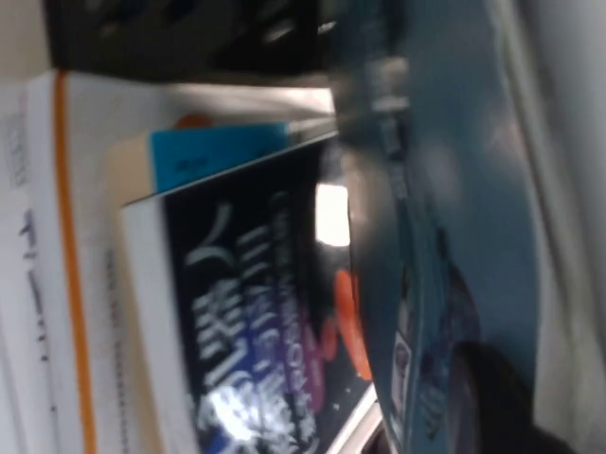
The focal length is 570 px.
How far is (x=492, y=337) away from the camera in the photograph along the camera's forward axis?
0.119 metres

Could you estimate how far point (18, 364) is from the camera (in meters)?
0.223

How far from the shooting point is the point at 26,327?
8.82 inches

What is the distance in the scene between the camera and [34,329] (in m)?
0.227

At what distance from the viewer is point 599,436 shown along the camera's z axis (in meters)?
0.096

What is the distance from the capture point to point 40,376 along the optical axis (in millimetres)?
229

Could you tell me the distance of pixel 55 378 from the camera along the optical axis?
23.2cm

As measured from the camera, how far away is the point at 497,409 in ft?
0.273

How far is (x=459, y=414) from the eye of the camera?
103 mm
